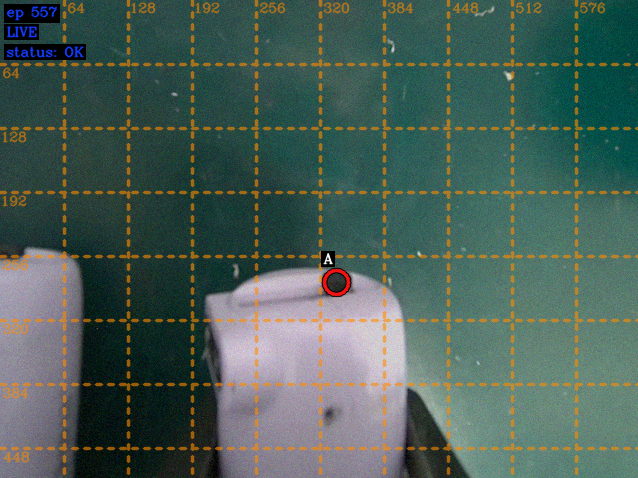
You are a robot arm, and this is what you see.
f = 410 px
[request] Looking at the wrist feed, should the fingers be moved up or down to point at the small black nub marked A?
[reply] up
